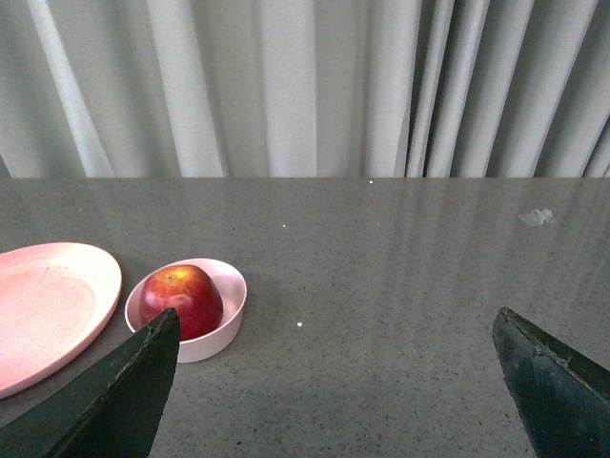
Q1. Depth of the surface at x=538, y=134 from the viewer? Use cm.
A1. Approx. 65.5 cm.

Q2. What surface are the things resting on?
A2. A dark grey speckled tabletop

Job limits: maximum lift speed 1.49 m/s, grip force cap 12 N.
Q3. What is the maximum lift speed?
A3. 1.49 m/s

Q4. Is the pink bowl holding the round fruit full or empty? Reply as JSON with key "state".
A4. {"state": "full"}

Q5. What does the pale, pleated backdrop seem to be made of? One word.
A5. Fabric

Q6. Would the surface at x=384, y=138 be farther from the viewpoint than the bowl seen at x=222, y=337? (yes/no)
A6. Yes.

